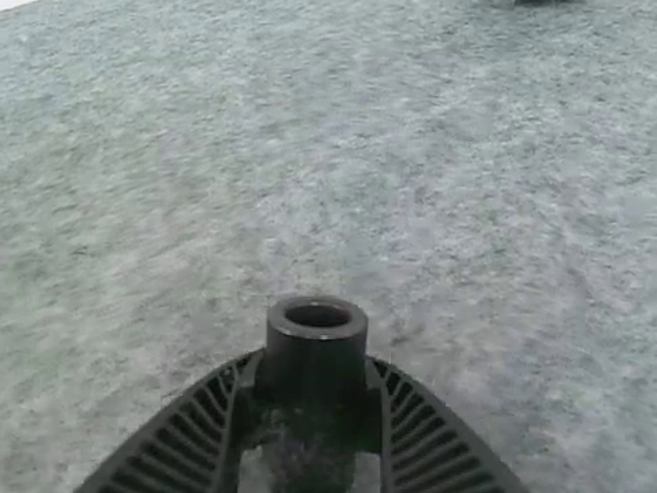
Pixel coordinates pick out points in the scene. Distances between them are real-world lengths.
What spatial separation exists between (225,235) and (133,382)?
0.220ft

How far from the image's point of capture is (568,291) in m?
0.170

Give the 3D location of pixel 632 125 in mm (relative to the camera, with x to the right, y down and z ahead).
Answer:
(120, -47, 240)

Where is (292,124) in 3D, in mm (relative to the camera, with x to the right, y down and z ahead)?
(-15, -53, 266)

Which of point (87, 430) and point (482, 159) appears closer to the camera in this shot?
point (87, 430)

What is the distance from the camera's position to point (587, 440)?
0.136 m

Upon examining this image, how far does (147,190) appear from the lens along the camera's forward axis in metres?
0.232

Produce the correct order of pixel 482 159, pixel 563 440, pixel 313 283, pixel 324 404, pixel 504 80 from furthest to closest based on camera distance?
1. pixel 504 80
2. pixel 482 159
3. pixel 313 283
4. pixel 563 440
5. pixel 324 404

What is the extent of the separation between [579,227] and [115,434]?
0.144 m

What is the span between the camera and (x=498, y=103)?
10.42 inches

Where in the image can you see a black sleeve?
(317,324)

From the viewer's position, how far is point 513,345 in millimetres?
157

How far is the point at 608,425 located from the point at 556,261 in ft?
0.182

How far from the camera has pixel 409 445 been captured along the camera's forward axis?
0.322ft

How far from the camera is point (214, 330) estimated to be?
0.542ft

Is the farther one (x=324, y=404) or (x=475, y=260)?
(x=475, y=260)

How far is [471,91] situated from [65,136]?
7.07 inches

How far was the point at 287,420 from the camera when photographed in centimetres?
11.1
